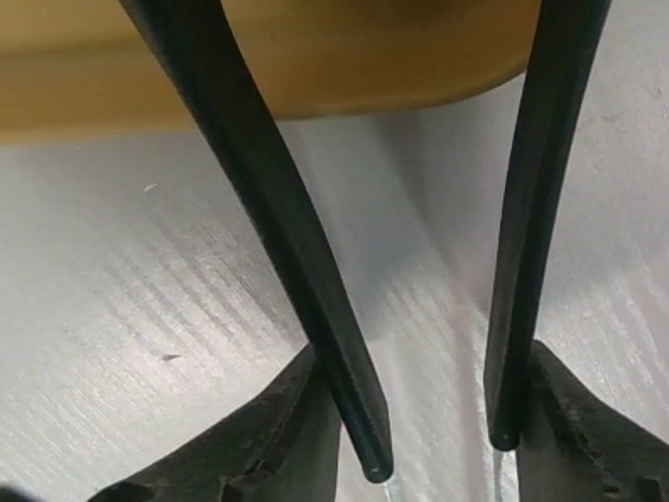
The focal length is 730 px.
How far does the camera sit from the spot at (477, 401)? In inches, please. Roughly 6.4 in from the viewpoint.
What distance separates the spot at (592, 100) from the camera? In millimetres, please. 126 mm or so.
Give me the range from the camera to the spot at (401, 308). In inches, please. It's about 5.9 in away.
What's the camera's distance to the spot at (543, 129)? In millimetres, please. Roughly 90 mm.
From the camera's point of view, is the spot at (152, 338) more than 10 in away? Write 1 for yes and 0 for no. 0
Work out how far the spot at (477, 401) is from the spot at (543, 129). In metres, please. Somewhere around 0.088 m.
